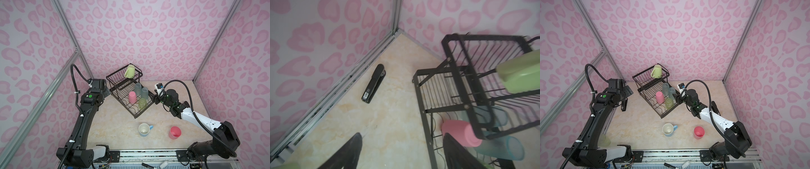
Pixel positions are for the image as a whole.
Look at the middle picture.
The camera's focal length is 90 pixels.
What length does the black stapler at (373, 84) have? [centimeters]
I'd put the black stapler at (373, 84) at 14.5 cm.
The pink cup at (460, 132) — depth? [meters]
It's roughly 0.289 m from the lens.
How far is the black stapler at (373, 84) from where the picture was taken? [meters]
Approximately 0.354 m.
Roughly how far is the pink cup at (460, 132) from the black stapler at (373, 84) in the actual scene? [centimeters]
About 32.3 cm, straight-line.
